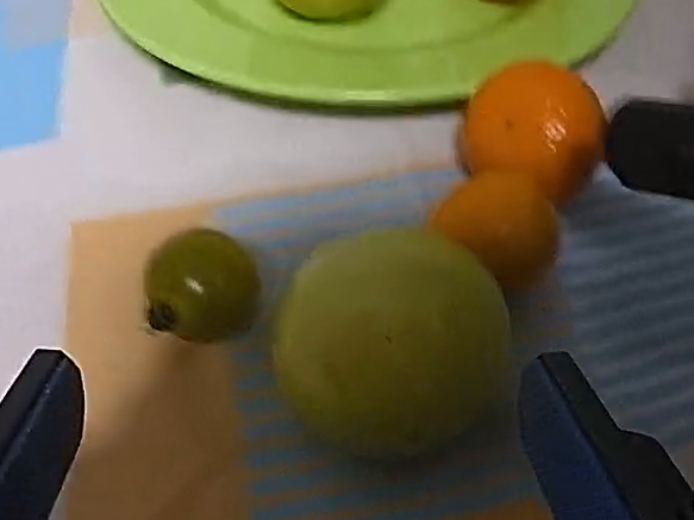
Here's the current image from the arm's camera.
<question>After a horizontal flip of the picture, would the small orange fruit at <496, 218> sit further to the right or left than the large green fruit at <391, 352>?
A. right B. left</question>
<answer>B</answer>
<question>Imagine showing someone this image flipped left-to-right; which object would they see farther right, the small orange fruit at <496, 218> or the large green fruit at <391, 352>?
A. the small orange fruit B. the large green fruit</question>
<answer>B</answer>
